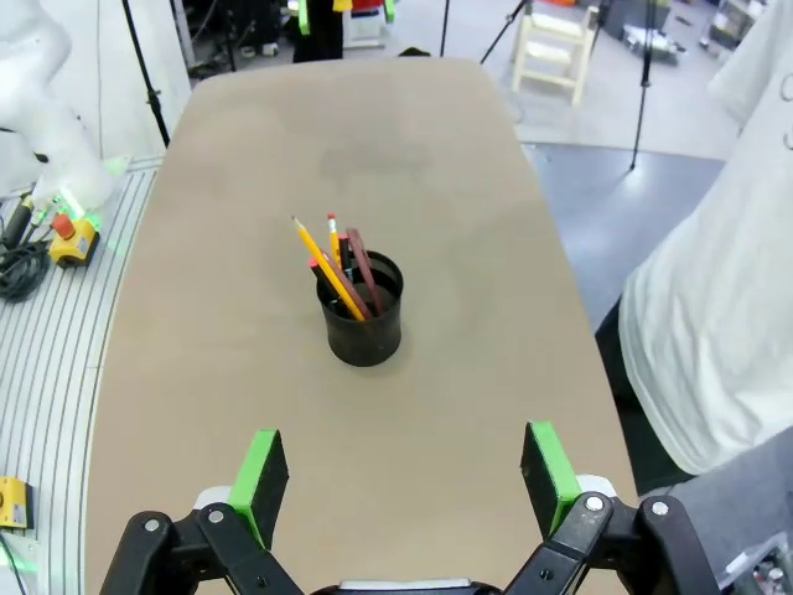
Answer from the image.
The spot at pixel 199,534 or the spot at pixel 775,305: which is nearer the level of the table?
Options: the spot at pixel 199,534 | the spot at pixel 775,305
the spot at pixel 775,305
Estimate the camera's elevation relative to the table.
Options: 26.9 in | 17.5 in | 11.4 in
17.5 in
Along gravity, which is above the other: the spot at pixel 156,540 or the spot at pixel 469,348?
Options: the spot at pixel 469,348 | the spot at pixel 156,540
the spot at pixel 156,540
